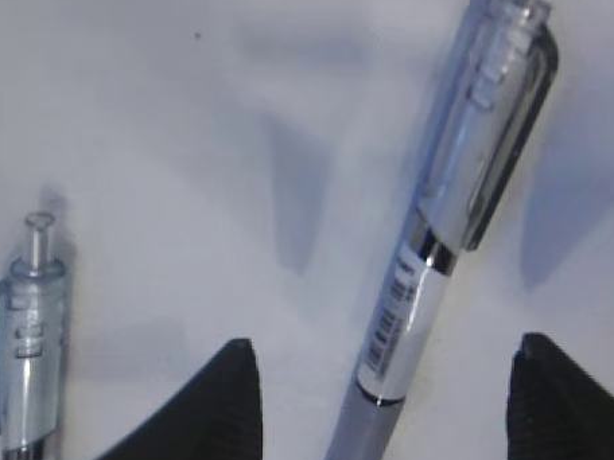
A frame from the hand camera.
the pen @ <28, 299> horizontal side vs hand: left
